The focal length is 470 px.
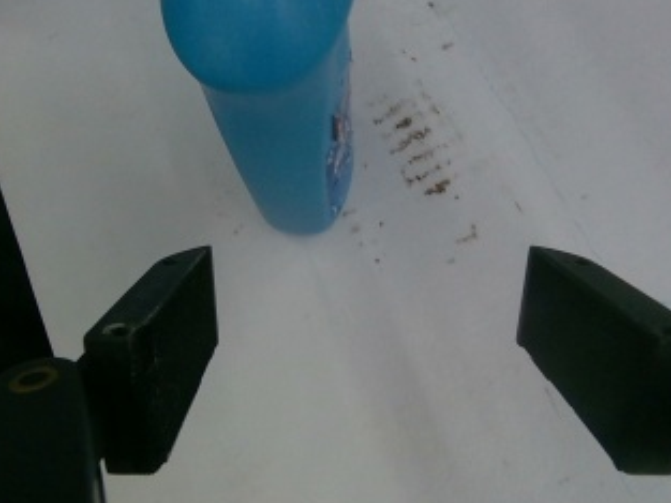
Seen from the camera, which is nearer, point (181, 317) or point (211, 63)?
point (181, 317)

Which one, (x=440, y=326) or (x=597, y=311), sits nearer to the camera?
(x=597, y=311)

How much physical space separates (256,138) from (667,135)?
0.258 metres

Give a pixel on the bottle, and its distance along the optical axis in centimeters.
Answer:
(286, 123), 14.2 centimeters

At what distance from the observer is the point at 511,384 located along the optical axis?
24.9 centimetres

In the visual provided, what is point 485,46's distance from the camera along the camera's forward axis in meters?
0.291

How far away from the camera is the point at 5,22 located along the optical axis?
0.301 metres

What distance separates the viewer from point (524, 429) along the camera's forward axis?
244mm

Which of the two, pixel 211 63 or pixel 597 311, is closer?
pixel 597 311

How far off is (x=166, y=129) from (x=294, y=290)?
0.420 feet

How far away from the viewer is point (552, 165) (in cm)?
27.4

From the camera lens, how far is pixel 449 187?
27.2cm

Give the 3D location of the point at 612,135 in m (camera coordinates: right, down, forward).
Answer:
(0.164, -0.069, 0.278)

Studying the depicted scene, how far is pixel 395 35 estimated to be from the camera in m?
0.294

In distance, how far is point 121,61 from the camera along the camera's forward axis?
294 millimetres

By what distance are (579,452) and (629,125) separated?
0.190 m

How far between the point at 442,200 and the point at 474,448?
0.444 ft

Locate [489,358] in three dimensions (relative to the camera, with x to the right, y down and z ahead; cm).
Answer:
(8.3, 5.8, 25.2)
